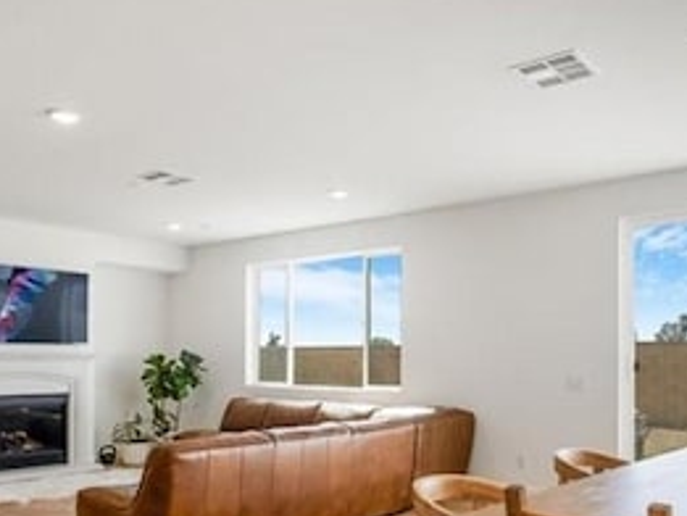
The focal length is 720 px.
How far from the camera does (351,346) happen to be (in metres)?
7.64

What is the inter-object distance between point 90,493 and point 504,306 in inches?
143

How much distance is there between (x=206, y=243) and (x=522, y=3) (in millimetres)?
6705

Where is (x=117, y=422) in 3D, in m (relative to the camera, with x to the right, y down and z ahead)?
(-2.69, 2.03, 8.73)

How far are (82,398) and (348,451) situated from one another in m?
4.40

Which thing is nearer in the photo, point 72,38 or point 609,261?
point 72,38

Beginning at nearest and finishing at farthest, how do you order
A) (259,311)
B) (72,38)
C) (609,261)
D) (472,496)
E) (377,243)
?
(472,496)
(72,38)
(609,261)
(377,243)
(259,311)

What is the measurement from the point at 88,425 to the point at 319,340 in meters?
2.73

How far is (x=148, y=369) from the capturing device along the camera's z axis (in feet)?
28.7

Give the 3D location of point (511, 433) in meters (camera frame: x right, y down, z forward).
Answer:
(1.48, 1.54, 5.97)

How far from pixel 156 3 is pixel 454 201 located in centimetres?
388

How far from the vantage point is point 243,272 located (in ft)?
28.6

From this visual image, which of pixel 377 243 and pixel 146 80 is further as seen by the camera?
pixel 377 243

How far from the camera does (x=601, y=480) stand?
2.51m

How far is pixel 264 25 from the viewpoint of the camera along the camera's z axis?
10.6ft

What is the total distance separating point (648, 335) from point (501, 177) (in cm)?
170

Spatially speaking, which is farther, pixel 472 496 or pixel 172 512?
pixel 172 512

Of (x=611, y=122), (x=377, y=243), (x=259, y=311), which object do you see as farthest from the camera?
(x=259, y=311)

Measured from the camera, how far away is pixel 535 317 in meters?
5.98

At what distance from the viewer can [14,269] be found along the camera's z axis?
7716 millimetres

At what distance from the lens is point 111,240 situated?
864 centimetres

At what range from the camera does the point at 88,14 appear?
3.22 meters

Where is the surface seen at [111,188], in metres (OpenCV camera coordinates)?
(-1.89, -0.53, 6.32)
